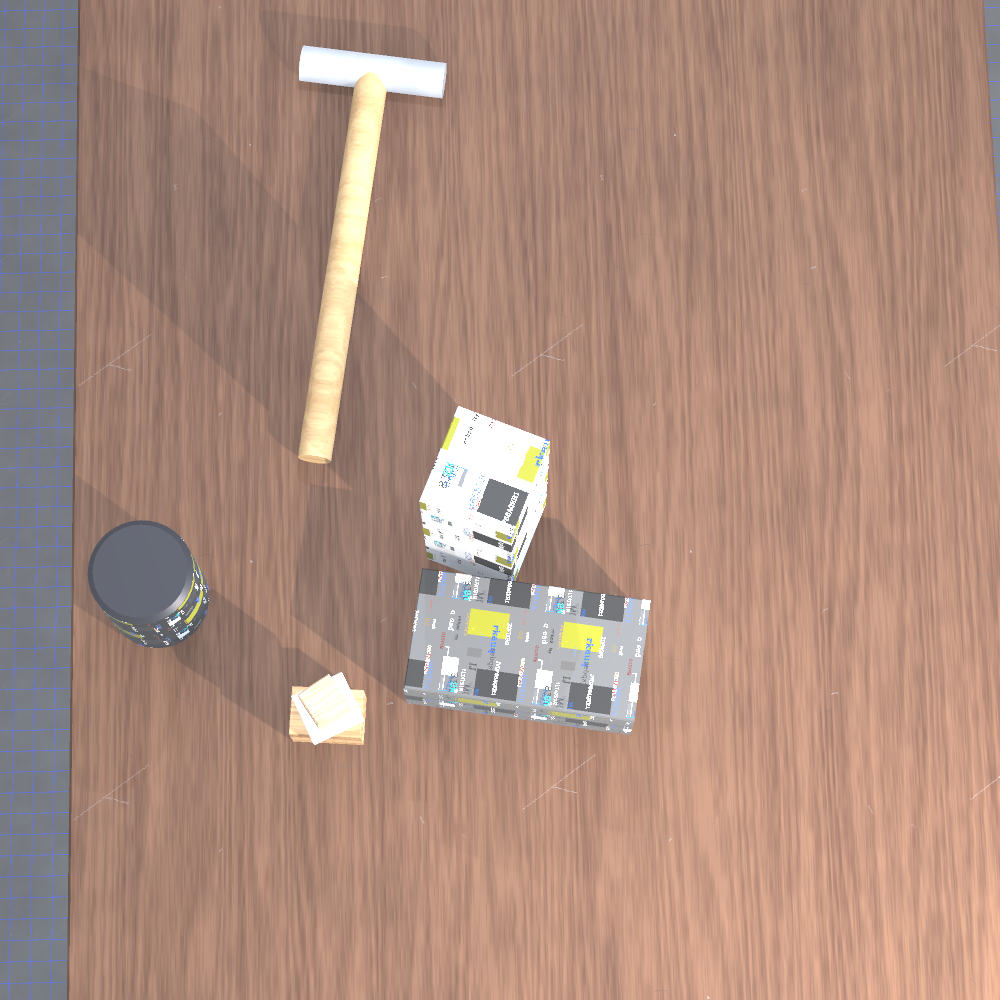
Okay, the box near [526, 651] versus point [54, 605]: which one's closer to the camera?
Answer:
The box near [526, 651]
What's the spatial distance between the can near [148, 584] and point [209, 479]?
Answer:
0.15 m
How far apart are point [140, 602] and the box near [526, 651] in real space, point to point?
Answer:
0.27 m
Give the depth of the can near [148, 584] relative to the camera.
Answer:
1.89 m
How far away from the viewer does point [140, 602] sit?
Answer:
1.89 m
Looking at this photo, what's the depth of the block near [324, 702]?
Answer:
1.88 m
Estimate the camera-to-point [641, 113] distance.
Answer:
2.09 m
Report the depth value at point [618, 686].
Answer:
1.92 m
